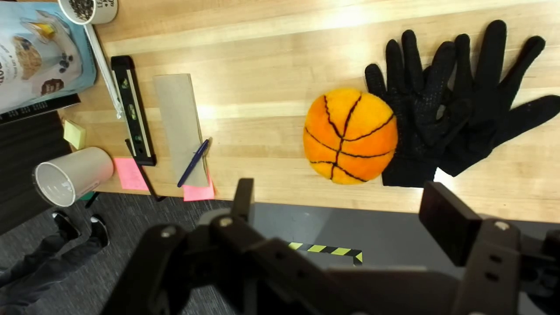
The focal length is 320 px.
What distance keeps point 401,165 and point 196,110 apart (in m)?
0.373

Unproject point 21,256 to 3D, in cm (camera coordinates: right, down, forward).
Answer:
(-224.6, 85.8, 278.8)

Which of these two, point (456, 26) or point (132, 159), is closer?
point (456, 26)

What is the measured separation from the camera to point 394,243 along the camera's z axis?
1.642 metres

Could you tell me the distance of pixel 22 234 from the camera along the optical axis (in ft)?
8.717

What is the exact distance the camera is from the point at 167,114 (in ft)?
2.030

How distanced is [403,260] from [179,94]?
1499mm

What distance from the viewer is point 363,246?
5.601 ft

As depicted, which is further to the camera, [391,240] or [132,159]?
[391,240]

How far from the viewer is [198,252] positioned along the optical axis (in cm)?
10.8

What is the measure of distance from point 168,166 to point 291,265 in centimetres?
62.7

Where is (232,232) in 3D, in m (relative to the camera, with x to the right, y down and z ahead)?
(-0.016, 0.026, 0.108)

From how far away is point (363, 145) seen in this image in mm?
411

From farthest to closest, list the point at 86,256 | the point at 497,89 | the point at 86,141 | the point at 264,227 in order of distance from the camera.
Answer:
the point at 86,256 > the point at 264,227 > the point at 86,141 > the point at 497,89

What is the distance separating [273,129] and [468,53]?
1.012 ft

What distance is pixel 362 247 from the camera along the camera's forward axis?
5.622 feet

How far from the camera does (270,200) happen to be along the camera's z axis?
618mm

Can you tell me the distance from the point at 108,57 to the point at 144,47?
0.283 ft

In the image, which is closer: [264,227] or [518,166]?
[518,166]

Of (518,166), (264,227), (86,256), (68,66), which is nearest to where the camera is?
(518,166)

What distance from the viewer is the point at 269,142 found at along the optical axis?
22.66 inches

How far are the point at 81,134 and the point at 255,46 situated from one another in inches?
17.79

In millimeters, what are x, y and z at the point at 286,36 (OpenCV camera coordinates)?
(9, -188, 499)
